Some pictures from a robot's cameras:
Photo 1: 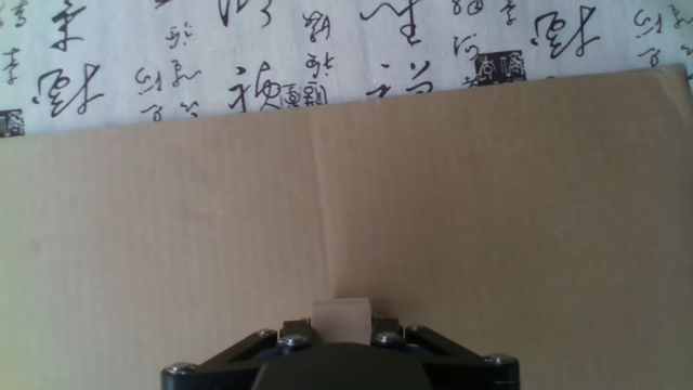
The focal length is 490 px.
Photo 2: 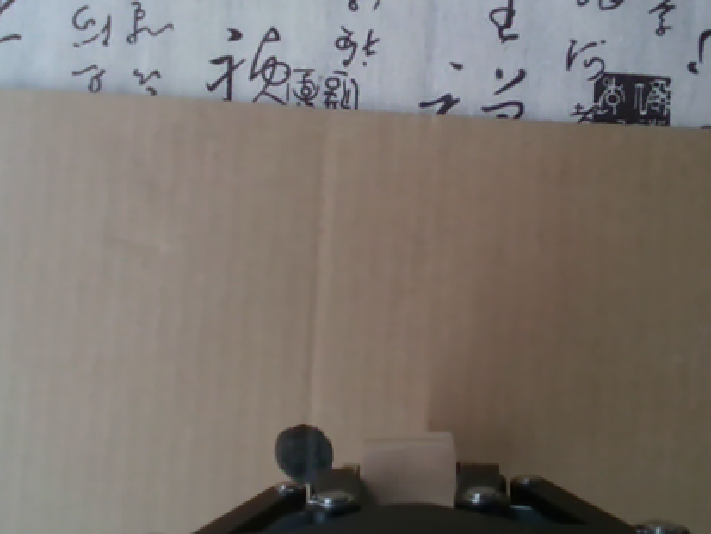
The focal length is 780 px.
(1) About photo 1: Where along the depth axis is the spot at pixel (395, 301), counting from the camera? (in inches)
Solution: About 11.2 inches from the camera.
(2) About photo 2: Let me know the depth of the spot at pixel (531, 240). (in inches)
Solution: It's about 11.6 inches away.
